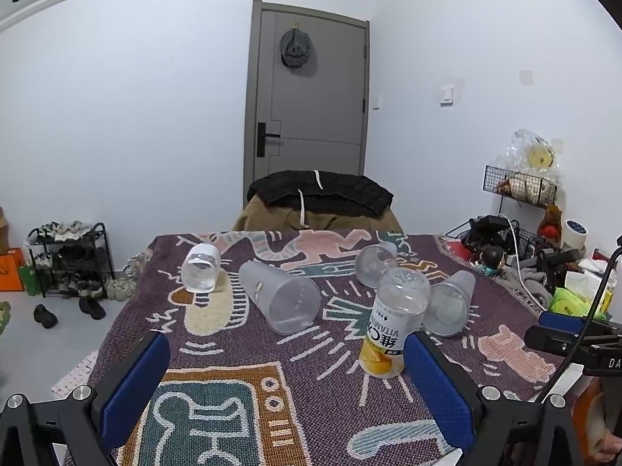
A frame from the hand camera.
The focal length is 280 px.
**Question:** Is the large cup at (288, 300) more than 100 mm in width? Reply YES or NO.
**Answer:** NO

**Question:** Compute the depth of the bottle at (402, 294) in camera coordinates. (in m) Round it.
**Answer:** 0.26 m

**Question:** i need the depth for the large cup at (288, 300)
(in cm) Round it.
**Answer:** 37 cm

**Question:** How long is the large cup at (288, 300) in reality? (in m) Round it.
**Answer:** 0.12 m

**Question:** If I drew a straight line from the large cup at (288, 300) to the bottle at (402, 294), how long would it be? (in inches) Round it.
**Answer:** 6 in

